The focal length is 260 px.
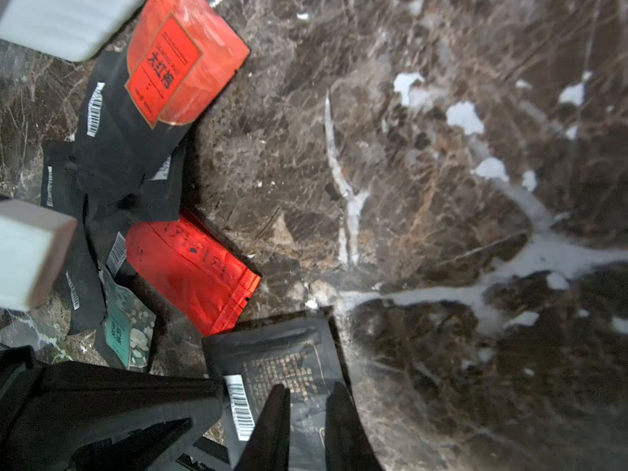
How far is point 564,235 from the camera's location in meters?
0.09

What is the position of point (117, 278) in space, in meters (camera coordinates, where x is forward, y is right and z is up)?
(0.204, -0.157, -0.032)

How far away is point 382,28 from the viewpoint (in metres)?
0.11

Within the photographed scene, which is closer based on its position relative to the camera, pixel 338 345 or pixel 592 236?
pixel 592 236

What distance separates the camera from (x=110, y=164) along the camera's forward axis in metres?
0.17

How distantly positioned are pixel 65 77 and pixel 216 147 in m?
0.20

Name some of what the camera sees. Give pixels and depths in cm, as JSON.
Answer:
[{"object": "black tea bag", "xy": [282, 358], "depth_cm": 13.4}]

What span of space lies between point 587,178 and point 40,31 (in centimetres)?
28.5

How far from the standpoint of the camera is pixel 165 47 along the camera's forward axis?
0.15m

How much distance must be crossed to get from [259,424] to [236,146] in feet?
0.40

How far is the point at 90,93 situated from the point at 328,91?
0.596 feet

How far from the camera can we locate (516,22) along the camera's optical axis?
0.09m

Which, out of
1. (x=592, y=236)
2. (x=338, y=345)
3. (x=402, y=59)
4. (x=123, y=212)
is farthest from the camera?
(x=123, y=212)

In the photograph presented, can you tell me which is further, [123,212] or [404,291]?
[123,212]

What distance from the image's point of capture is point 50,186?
24.7 centimetres

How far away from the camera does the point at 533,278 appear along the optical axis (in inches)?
3.56

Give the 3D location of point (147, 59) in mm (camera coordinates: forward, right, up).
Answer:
(153, -98, 96)

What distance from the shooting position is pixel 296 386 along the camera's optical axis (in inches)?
5.21
